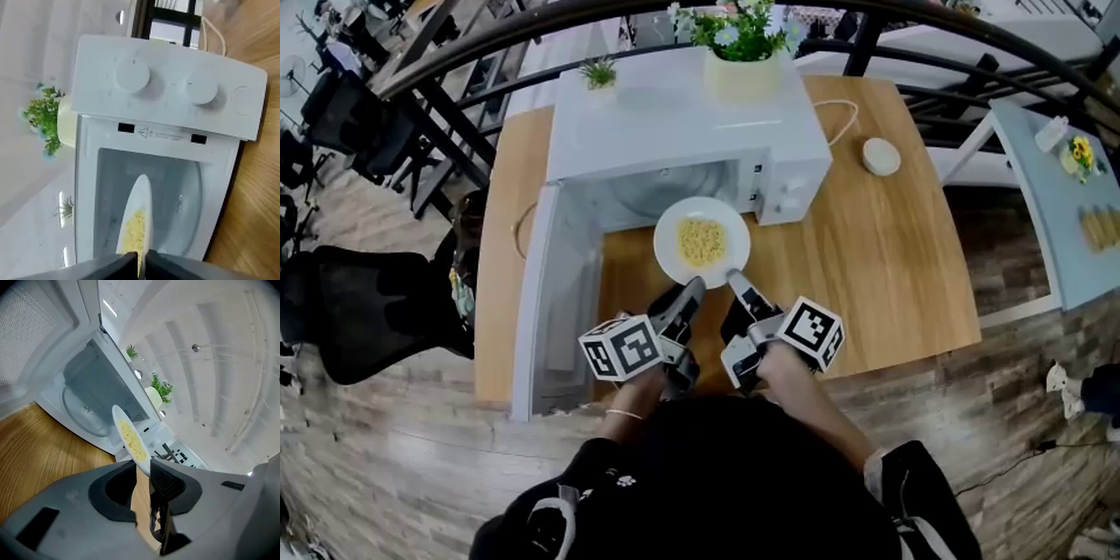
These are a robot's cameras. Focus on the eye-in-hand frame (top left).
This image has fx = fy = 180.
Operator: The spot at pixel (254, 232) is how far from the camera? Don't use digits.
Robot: nineteen centimetres
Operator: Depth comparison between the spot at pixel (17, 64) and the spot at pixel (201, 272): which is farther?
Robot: the spot at pixel (17, 64)
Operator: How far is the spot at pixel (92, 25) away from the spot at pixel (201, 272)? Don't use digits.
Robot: six hundred nine centimetres
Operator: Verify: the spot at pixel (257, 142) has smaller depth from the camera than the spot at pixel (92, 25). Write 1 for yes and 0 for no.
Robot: 1
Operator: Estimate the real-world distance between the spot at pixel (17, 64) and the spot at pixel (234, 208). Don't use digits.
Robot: three hundred ninety centimetres
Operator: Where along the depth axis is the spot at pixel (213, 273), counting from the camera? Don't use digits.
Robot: seven centimetres
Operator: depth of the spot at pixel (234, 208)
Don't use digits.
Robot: twenty-five centimetres
